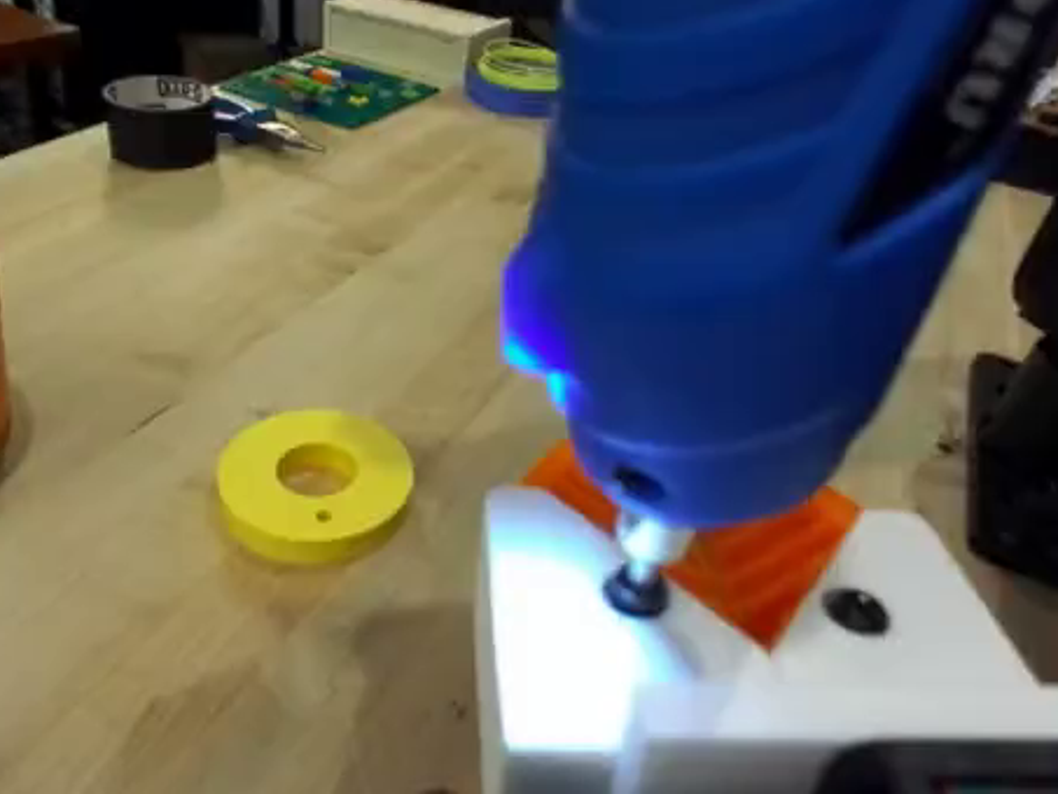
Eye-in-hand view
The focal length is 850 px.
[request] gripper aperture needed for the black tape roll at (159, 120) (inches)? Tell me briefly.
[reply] Edge to edge, the black tape roll at (159, 120) spans 3.2 in.
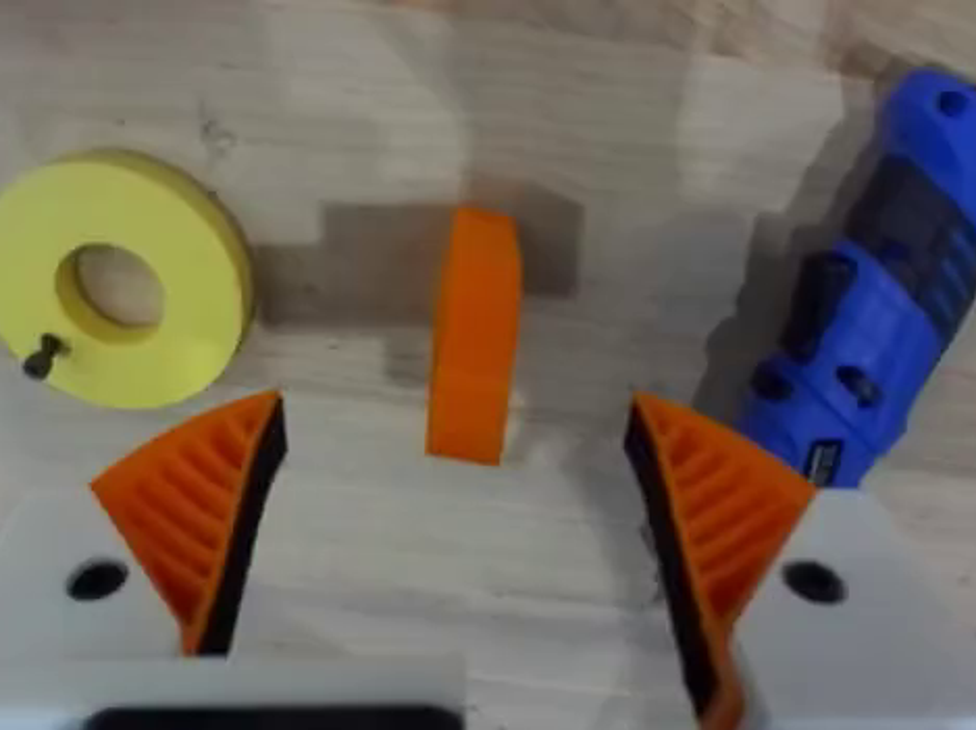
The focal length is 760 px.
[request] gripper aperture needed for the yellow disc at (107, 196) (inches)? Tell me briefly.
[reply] Edge to edge, the yellow disc at (107, 196) spans 3.4 in.
